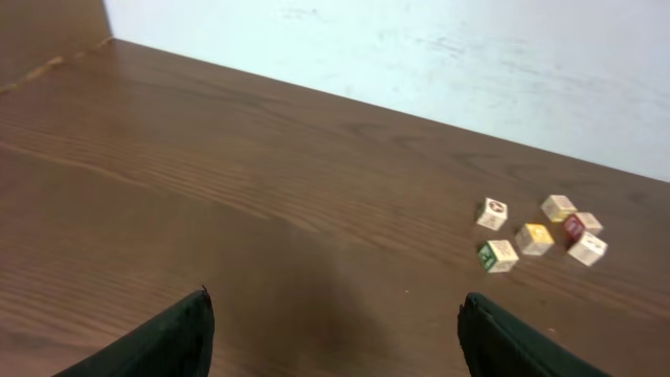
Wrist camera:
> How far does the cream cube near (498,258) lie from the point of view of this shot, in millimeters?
around 409 mm
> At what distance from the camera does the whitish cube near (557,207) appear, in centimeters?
around 50.7 cm
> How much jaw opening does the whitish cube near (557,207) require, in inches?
around 1.5 in
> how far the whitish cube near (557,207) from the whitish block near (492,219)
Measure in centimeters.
around 12.0 cm
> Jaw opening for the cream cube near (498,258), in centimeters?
around 4.2 cm
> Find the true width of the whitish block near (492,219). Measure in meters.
around 0.036 m
